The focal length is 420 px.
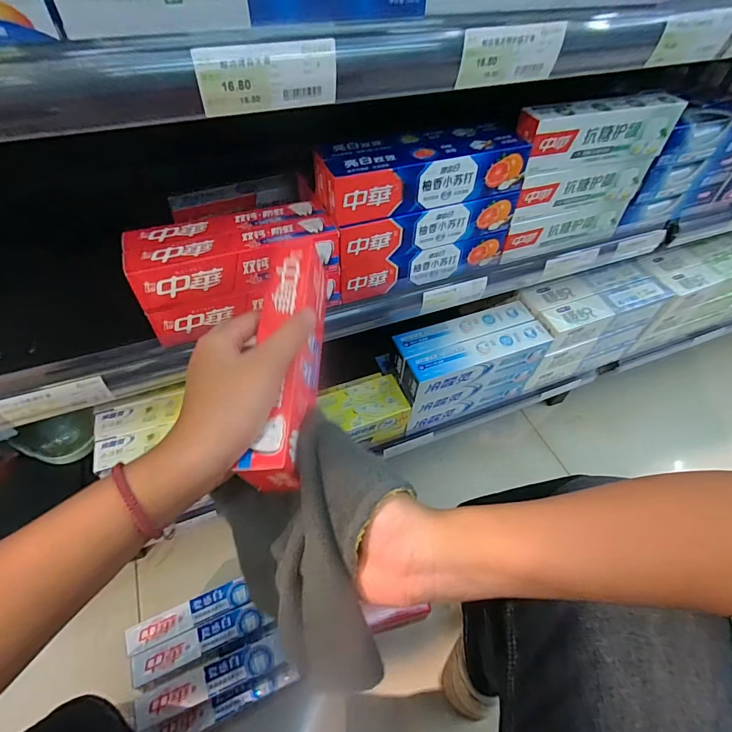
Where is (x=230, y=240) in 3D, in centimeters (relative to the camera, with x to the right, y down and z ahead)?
(-12.6, -11.6, 38.4)

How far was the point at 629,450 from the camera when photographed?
899mm

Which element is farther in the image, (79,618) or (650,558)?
(79,618)

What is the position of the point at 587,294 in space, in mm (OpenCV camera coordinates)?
(353, -114, 663)

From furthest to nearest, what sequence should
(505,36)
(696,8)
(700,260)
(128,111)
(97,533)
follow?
(700,260), (696,8), (505,36), (128,111), (97,533)

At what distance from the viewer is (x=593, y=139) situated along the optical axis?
0.44 meters

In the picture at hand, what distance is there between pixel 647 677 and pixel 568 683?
0.05 metres

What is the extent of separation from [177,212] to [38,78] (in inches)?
10.79

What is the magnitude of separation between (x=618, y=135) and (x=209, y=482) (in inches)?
20.57

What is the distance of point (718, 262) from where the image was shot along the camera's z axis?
0.75 m

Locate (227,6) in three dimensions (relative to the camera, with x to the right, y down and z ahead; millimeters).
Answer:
(-82, -214, 247)

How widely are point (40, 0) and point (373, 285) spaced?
0.33m

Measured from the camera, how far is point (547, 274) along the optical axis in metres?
0.56

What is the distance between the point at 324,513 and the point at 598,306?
593 millimetres

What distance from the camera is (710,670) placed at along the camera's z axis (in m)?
0.25

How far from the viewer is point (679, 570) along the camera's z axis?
21.8cm

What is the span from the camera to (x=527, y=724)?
30.1cm

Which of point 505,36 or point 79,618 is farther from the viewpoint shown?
point 79,618

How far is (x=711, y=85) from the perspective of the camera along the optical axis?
585 millimetres

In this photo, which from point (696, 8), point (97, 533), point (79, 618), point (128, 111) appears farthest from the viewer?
point (79, 618)

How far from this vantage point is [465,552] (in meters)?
0.22

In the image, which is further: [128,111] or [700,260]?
[700,260]

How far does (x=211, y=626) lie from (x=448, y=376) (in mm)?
448
